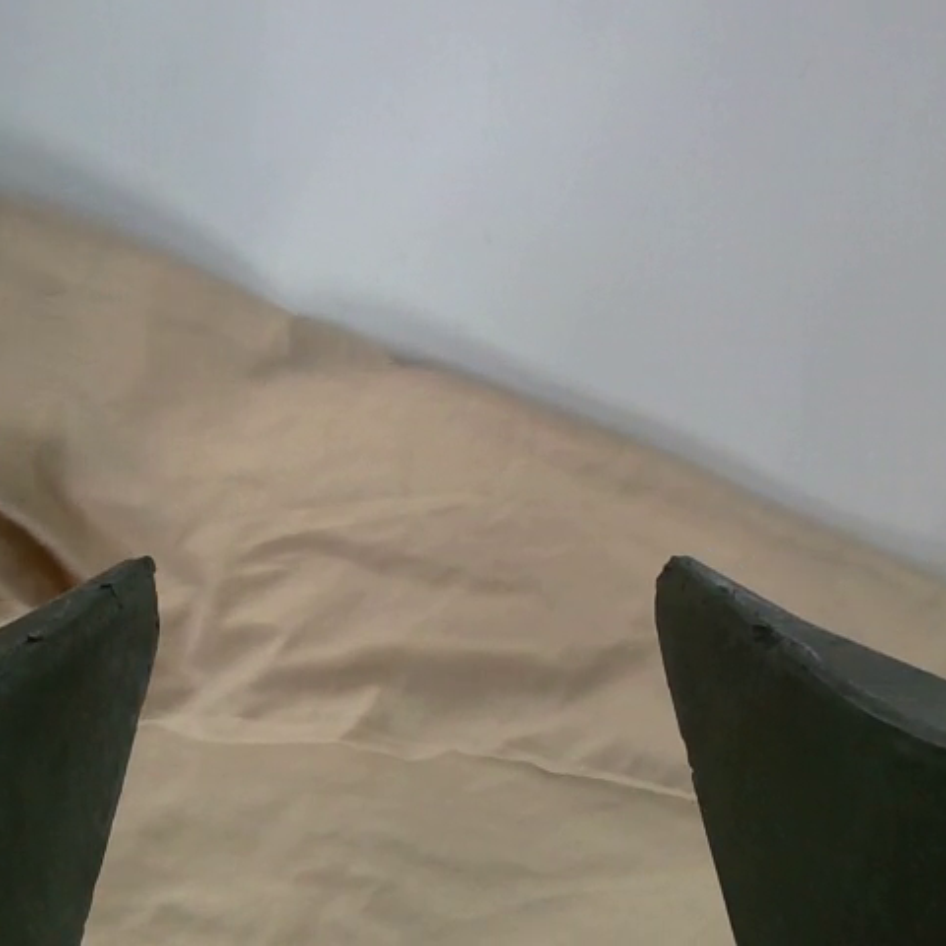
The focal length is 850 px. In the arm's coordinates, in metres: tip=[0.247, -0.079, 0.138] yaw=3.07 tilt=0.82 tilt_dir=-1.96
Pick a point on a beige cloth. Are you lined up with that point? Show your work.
Beige cloth: pixel (361, 475)
Where the gripper would land if it went straight down: (277, 492)
Gap right in the picture ≈ 0.028 m
Gap up in the picture ≈ 0.004 m
Picture right, in the arm's axes = (cos(yaw), sin(yaw)) = (cos(3.07), sin(3.07)) = (-0.997, 0.072)
Picture up, in the arm's axes = (-sin(yaw), cos(yaw)) = (-0.072, -0.997)
Move = gap right × picture right + gap up × picture up = 0.028 × (-0.997, 0.072) + 0.004 × (-0.072, -0.997) = (-0.028, -0.002) m
Target = tip + move = (0.247, -0.079) + (-0.028, -0.002) = (0.219, -0.081) m
Length of the move = √((-0.028)² + (-0.002)²) = 0.028 m
Lined up (within 0.02 m)? 0.028 ≥ 0.02, so no
